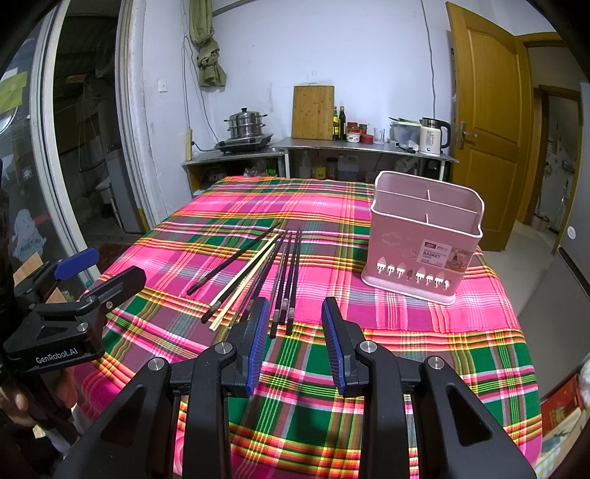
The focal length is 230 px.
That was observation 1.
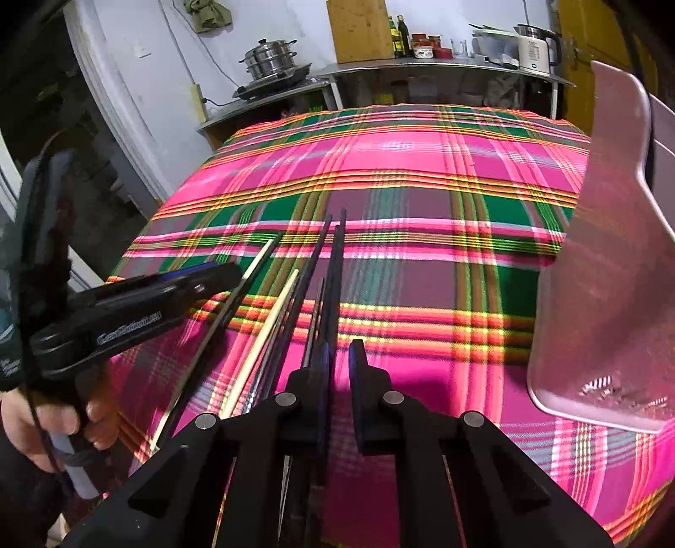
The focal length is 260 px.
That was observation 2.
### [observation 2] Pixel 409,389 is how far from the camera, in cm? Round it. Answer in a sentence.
The camera is separated from pixel 409,389 by 12 cm.

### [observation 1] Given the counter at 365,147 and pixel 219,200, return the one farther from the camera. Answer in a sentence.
For the counter at 365,147 versus pixel 219,200, the deeper object is the counter at 365,147.

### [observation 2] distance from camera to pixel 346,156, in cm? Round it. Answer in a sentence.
Pixel 346,156 sits 26 cm from the camera.

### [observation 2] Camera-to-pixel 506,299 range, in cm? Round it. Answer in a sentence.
Pixel 506,299 sits 13 cm from the camera.

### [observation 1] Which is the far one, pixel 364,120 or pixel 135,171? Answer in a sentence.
Between pixel 364,120 and pixel 135,171, the object deeper in the scene is pixel 364,120.

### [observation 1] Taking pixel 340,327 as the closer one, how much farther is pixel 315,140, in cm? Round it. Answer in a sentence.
Pixel 315,140 sits deeper in the scene than pixel 340,327, by 142 cm.

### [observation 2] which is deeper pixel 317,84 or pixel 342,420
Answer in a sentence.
Of pixel 317,84 and pixel 342,420, the one with the larger depth is pixel 317,84.

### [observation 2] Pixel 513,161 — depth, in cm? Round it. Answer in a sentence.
Looking through the camera, pixel 513,161 is about 21 cm away.

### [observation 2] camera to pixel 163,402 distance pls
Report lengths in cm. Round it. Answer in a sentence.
The range from the camera to pixel 163,402 is 15 cm.

